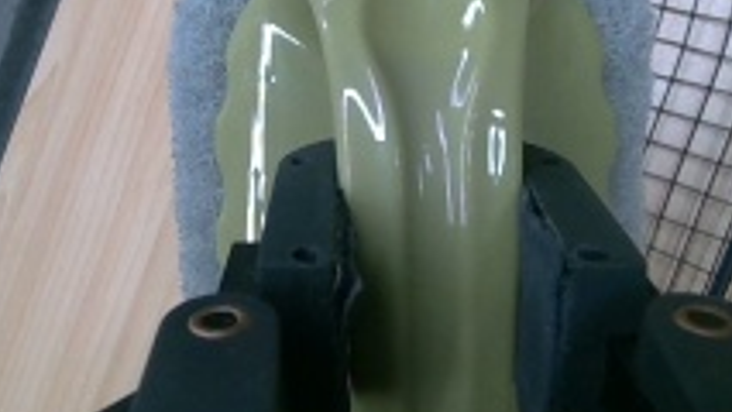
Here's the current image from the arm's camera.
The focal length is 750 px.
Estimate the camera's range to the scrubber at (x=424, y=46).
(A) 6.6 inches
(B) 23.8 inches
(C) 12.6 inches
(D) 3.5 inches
(D) 3.5 inches
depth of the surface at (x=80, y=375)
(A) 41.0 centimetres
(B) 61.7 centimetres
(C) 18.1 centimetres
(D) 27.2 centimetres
(A) 41.0 centimetres
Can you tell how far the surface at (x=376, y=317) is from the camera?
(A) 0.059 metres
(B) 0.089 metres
(B) 0.089 metres
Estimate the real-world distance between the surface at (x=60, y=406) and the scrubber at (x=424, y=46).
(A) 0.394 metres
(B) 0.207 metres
(A) 0.394 metres
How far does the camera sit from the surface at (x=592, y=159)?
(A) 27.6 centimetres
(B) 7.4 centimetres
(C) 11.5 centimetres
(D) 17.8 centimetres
(C) 11.5 centimetres
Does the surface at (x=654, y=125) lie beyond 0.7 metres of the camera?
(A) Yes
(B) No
(B) No
